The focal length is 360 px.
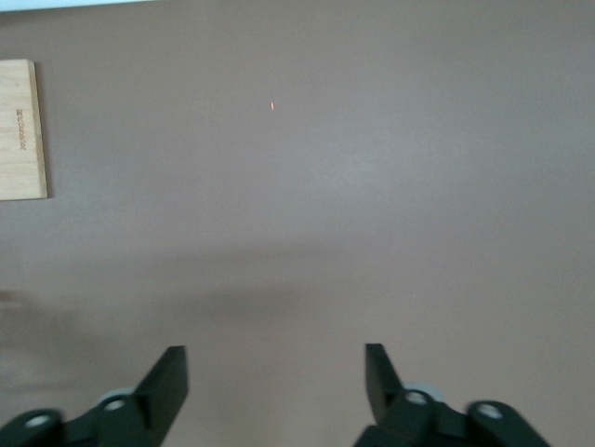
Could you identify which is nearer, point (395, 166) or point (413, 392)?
point (413, 392)

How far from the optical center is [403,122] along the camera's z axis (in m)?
0.616

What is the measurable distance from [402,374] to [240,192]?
434mm

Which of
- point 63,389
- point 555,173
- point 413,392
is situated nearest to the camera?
point 413,392

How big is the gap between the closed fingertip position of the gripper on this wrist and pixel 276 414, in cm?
56.7

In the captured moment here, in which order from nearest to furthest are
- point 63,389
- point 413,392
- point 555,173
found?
1. point 413,392
2. point 555,173
3. point 63,389

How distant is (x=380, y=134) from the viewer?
619 mm

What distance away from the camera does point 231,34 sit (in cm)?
61.7

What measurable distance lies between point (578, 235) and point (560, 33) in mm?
343

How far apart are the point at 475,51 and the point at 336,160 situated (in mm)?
299

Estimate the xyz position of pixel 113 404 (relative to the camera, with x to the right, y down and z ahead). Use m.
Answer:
(-0.057, 0.055, 0.109)

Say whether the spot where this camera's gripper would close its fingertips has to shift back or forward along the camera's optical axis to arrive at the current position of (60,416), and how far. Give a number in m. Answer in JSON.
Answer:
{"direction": "back", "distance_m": 0.058}

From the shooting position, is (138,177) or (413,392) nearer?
(413,392)

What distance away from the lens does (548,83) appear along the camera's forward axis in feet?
1.982

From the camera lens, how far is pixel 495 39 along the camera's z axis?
603mm

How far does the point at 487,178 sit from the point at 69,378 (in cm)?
83.7

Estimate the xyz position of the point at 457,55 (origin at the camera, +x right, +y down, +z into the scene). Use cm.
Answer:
(26.9, -28.8, 60.7)

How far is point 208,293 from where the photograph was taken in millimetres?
644

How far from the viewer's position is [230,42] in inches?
24.34

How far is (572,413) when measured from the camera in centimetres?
63.5

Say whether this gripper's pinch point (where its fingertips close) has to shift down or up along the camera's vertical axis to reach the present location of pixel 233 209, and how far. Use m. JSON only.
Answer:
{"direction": "up", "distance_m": 0.088}

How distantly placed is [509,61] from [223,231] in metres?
0.569

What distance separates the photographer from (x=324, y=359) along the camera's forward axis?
644 mm

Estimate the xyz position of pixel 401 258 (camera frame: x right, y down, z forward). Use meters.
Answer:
(0.177, 0.058, 0.630)

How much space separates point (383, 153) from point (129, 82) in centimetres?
46.1

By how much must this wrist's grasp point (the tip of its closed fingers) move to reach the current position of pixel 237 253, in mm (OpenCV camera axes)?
(-99, -9, 475)

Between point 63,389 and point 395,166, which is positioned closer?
point 395,166
